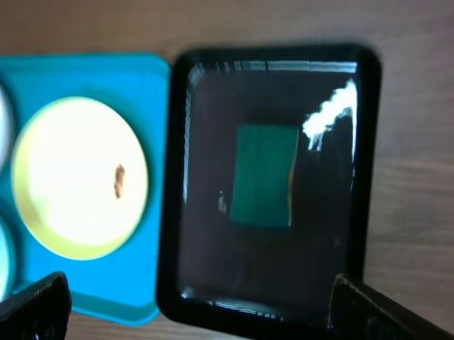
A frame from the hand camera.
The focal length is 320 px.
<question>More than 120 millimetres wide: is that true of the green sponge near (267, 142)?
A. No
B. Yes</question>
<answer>A</answer>
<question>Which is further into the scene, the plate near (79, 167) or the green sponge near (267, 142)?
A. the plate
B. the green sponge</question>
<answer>A</answer>
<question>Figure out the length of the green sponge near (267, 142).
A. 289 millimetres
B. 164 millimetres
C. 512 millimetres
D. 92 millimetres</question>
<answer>D</answer>
